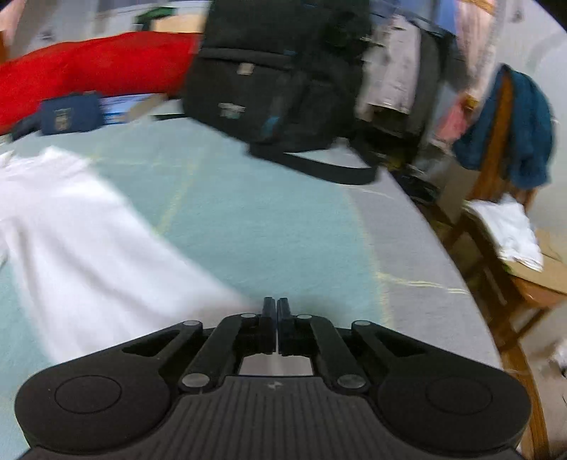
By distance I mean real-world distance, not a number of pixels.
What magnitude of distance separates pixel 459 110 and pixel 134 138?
5.736 feet

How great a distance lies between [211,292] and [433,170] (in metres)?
1.900

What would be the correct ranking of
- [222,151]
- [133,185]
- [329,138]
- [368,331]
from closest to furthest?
[368,331]
[133,185]
[222,151]
[329,138]

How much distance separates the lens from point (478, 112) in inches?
22.60

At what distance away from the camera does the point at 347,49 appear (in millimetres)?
306

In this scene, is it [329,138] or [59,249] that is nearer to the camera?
[59,249]

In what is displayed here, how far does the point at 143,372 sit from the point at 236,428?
0.093 feet

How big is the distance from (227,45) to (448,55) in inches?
64.77

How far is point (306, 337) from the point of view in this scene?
0.089 meters

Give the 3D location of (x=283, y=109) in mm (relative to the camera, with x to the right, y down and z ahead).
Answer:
(13, -196, 352)

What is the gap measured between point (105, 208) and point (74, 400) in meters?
0.215

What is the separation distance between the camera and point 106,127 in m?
0.388

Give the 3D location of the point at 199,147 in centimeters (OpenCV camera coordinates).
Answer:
(-10.5, -13.5, 34.7)

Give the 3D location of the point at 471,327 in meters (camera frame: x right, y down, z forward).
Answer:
(0.201, 0.086, 0.204)

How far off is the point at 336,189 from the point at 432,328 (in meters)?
0.196

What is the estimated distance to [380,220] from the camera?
0.283m

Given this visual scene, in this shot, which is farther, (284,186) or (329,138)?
(329,138)

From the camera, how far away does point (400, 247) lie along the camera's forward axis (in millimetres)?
255

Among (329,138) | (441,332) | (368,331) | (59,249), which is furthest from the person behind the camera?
(329,138)

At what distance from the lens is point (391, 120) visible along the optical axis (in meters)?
1.467

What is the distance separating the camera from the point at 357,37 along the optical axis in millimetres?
299

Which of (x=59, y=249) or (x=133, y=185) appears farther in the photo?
(x=133, y=185)

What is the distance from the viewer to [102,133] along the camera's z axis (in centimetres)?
36.6
